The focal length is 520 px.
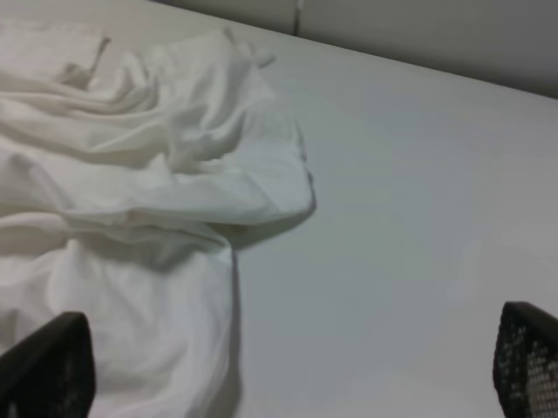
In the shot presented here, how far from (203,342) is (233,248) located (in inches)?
3.84

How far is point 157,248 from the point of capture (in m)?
0.408

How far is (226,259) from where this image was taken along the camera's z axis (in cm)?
41.8

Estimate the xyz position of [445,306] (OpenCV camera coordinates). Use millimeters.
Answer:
(136, 76, 428)

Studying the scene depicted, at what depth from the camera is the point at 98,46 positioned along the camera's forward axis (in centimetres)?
61.5

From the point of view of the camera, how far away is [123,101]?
55.0 centimetres

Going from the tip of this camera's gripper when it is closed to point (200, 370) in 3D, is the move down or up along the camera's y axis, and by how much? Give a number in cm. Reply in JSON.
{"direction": "down", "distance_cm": 7.7}

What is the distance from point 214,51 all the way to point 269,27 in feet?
0.347

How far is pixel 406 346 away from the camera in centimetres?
40.3

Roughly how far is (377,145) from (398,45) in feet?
0.648

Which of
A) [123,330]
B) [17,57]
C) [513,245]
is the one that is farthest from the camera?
[17,57]

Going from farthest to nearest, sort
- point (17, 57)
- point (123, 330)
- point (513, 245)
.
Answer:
point (17, 57) > point (513, 245) > point (123, 330)

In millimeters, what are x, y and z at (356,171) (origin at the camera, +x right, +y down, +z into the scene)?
(78, -41, 519)

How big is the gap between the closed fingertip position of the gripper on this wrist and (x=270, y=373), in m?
0.275

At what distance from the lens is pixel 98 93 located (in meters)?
0.553

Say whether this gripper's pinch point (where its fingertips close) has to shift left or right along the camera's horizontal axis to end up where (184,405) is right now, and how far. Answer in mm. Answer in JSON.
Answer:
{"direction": "left", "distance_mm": 66}

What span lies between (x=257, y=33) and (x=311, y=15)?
0.072m

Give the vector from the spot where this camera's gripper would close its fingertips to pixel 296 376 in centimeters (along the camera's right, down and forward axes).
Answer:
(0.9, 8.8, 26.2)

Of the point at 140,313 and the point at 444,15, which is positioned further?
the point at 444,15

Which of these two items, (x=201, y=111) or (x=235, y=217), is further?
(x=201, y=111)

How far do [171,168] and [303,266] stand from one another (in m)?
0.156

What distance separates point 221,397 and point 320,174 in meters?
0.234

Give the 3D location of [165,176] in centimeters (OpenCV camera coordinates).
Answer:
(-10.0, -3.3, 47.2)

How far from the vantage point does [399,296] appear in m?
0.430

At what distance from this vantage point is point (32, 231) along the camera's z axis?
1.300 ft

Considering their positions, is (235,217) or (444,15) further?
(444,15)

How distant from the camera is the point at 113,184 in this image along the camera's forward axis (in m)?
0.451
